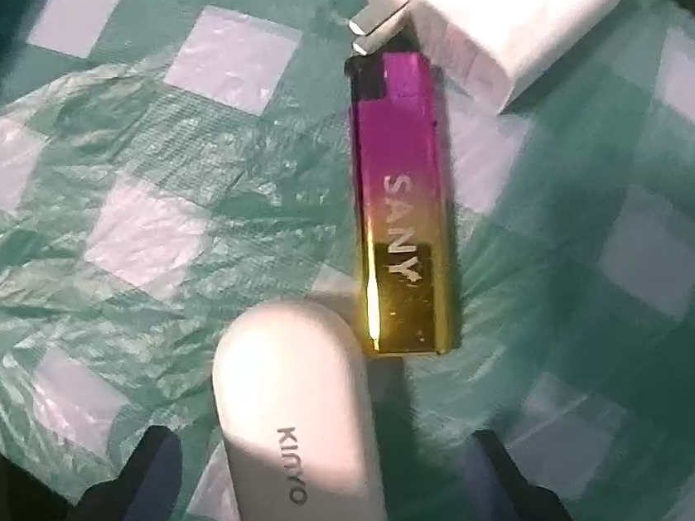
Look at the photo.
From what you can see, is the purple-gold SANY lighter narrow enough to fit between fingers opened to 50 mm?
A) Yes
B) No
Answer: A)
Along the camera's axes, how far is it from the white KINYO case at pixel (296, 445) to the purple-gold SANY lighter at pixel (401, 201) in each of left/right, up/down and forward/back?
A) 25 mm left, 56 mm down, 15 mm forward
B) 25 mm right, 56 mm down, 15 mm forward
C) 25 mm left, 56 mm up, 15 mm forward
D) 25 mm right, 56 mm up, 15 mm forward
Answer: D)
